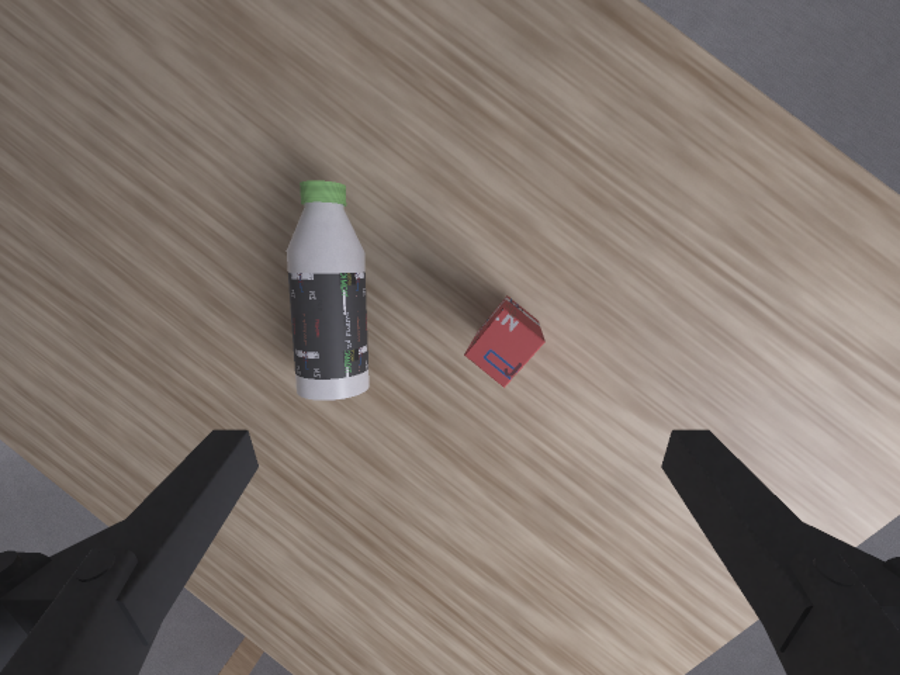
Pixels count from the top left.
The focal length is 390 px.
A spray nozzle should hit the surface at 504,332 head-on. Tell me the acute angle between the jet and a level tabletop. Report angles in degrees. 90 deg
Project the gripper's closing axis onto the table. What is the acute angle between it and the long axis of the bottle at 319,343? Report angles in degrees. 89 deg
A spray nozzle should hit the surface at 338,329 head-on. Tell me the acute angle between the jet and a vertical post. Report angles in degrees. 38 deg
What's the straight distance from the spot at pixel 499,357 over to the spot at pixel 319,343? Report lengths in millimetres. 124 millimetres
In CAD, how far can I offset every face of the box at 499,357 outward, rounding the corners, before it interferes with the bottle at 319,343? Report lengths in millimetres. 80 millimetres
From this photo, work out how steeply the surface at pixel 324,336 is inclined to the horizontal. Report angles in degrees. 17 deg
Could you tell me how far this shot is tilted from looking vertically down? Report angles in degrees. 15 deg
